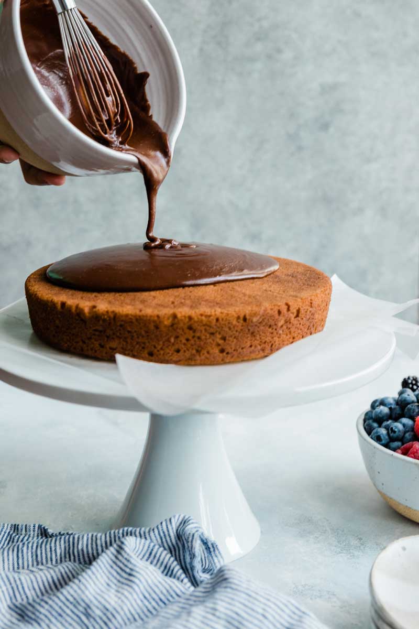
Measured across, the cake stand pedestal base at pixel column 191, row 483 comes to 10.4 centimeters.
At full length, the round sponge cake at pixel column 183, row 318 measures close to 20.8 centimeters.
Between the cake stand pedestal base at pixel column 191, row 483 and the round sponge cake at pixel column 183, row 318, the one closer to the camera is the round sponge cake.
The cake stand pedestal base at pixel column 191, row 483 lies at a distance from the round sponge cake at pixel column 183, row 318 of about 17.1 centimeters.
